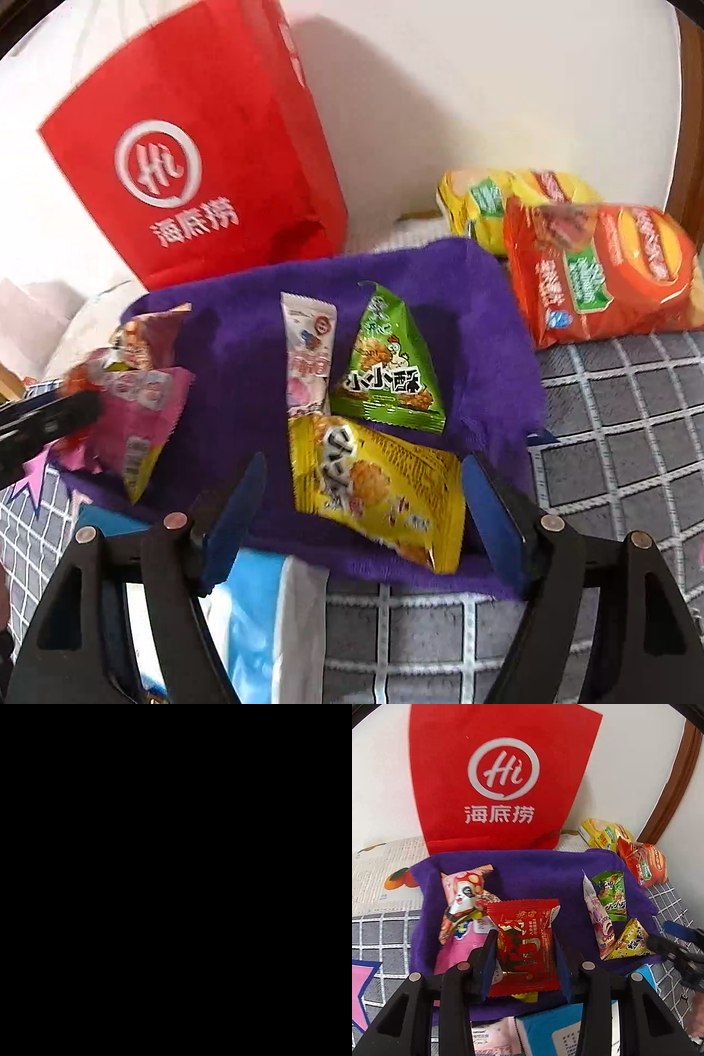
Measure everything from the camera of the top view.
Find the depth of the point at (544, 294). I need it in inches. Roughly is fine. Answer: 7 in.
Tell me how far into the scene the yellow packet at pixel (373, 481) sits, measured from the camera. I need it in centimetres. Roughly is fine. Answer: 13 cm.
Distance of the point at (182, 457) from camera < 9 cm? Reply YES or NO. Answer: NO.
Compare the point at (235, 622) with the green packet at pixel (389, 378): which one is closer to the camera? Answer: The point at (235, 622).
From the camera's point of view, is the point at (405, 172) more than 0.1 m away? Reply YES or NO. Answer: YES.
